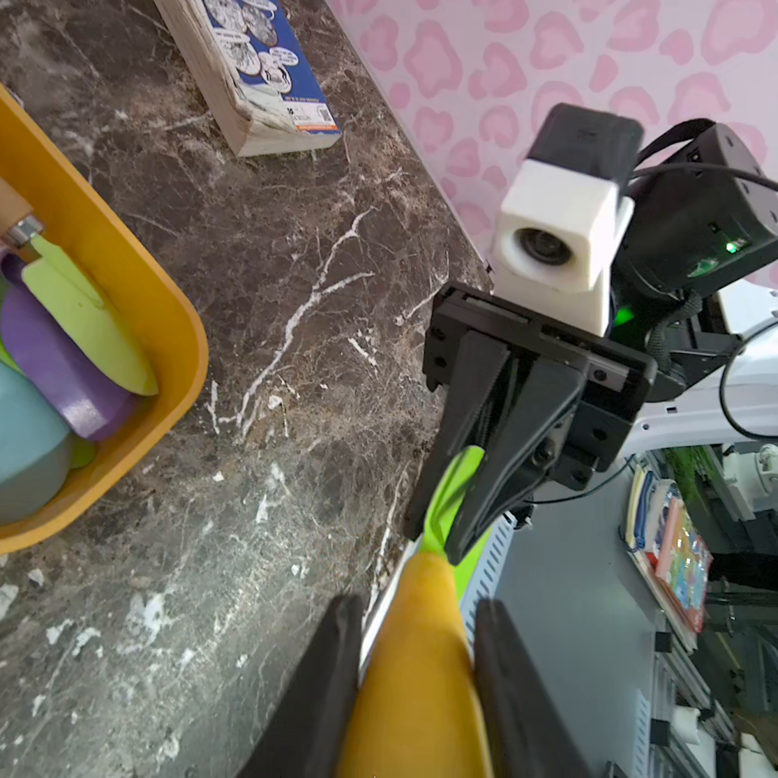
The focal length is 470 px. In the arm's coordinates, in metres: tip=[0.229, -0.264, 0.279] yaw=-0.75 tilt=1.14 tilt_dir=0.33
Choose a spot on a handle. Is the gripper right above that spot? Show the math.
Handle: at (416, 665)
Where the gripper would land: (82, 614)
Gap right in the image ≈ -0.017 m, after correcting for the viewing angle (in raw pixels, the point is right of the landing spot)
Gap up in the image ≈ -0.005 m
Image right, in the arm's axes = (cos(yaw), sin(yaw)) = (cos(-0.75), sin(-0.75)) = (0.732, -0.682)
Image up, in the arm's axes = (-sin(yaw), cos(yaw)) = (0.682, 0.732)
Move = gap right × image right + gap up × image up = -0.017 × (0.732, -0.682) + (-0.005) × (0.682, 0.732) = (-0.016, 0.008) m
New position = tip + move = (0.229, -0.264) + (-0.016, 0.008) = (0.213, -0.256) m
Distance to move = √((-0.016)² + 0.008²) = 0.018 m
Lined up (within 0.02 m)? 0.018 < 0.02, so yes
